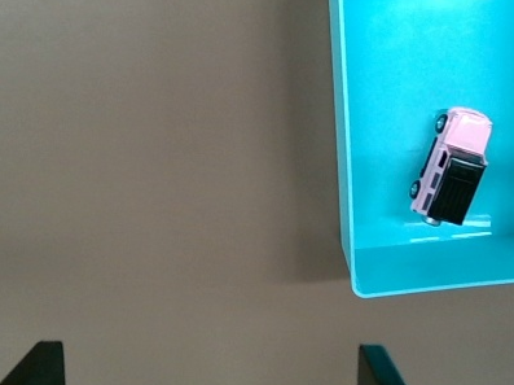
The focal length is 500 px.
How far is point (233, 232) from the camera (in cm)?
59.3
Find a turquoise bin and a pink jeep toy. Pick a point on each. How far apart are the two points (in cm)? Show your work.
Turquoise bin: at (495, 31), depth ~ 54.8 cm
Pink jeep toy: at (443, 191), depth ~ 53.4 cm
Offset across the image ~ 18.6 cm
Depth offset = 54.8 - 53.4 = 1.4 cm
Distance = sqrt(offset across the image**2 + depth offset**2) = sqrt(18.6**2 + 1.4**2) = 18.7 cm
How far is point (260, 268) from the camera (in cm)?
60.4
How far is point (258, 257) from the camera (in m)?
0.60
